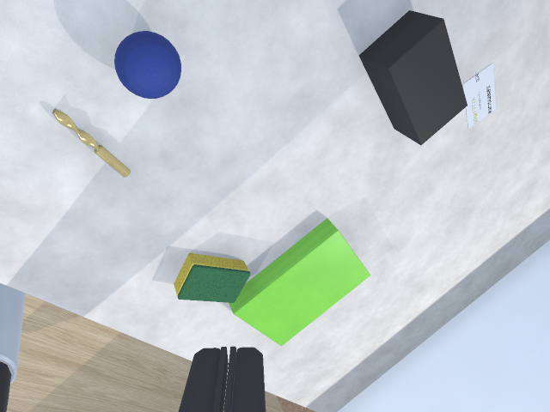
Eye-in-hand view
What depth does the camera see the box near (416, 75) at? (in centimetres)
44.0
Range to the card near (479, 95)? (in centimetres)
58.3
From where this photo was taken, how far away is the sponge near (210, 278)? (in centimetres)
51.9
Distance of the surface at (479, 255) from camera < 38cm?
No
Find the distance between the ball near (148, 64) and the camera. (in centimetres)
32.0
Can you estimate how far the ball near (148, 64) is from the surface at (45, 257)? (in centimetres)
26.1
